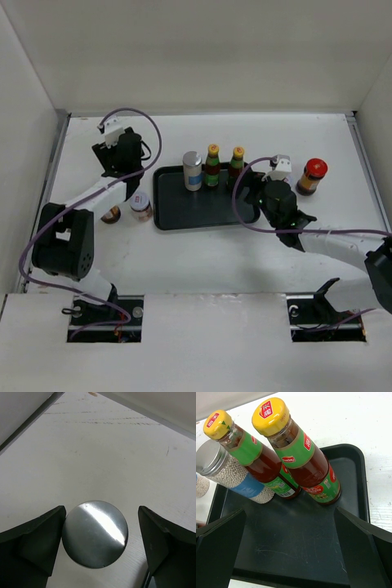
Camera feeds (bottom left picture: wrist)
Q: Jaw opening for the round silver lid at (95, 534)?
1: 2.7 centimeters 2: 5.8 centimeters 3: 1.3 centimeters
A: 2
